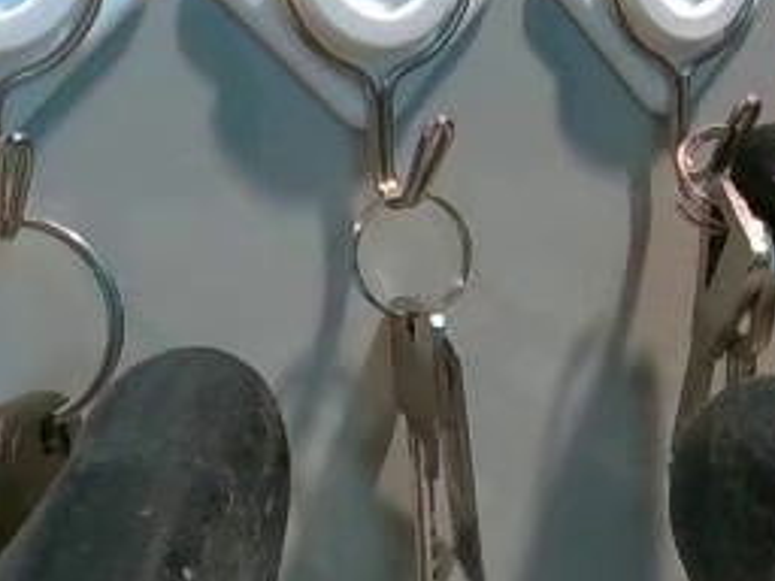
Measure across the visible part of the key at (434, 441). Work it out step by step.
Real span ≈ 4.4 cm
Edge pixels: (420, 314), (450, 573)
Span in the image = √((450 - 420)² + (573 - 314)²) = 261 px
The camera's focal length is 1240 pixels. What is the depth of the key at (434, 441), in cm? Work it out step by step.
Depth = focal length · real span / span in the image = 1240 · 4.4 / 261 = 20.9 cm
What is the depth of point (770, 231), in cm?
19.3
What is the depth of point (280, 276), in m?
0.186
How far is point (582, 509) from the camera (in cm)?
21.7
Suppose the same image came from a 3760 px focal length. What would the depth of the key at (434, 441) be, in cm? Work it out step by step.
Depth = focal length · real span / span in the image = 3760 · 4.4 / 261 = 63.4 cm
